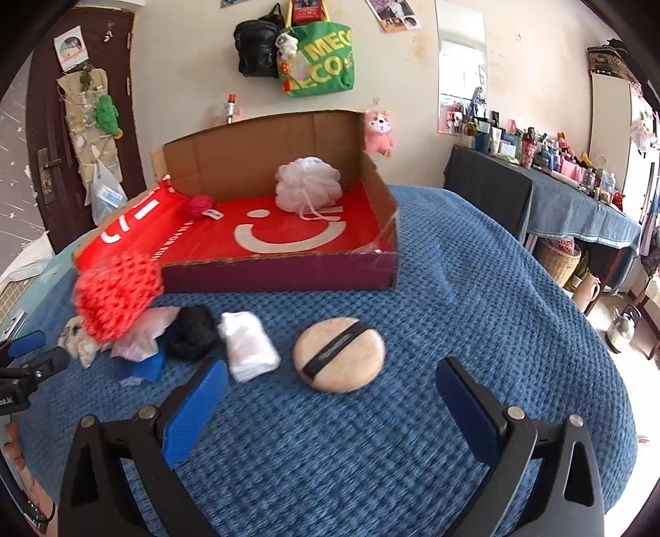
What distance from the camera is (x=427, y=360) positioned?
0.483ft

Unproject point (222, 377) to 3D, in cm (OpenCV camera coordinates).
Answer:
(-4.9, 4.1, 10.2)

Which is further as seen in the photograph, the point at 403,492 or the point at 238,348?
the point at 238,348

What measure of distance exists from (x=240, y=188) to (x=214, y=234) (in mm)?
142

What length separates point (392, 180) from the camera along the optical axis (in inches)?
48.36

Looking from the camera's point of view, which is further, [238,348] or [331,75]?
[331,75]

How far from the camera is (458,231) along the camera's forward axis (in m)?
0.283

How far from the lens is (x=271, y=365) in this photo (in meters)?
0.143

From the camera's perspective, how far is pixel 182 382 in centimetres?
13.7

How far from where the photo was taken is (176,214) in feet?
1.160

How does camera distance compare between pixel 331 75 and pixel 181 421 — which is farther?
pixel 331 75

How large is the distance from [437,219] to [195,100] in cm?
138.0

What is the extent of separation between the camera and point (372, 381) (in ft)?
0.454

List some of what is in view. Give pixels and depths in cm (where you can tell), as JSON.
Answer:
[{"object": "white mesh puff", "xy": [308, 184]}, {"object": "black scrunchie", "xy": [193, 333], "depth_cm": 14.4}, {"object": "red mesh puff", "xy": [118, 293]}, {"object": "rolled white cloth", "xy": [248, 345], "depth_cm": 14.6}, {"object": "cardboard box", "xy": [289, 273], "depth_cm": 18.4}, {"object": "cluttered side table", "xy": [569, 194]}]

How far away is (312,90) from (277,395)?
1174mm

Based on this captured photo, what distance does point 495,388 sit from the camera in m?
0.123

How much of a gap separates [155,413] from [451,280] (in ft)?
0.766

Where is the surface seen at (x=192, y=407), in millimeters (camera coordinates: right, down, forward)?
(-49, 43, 73)
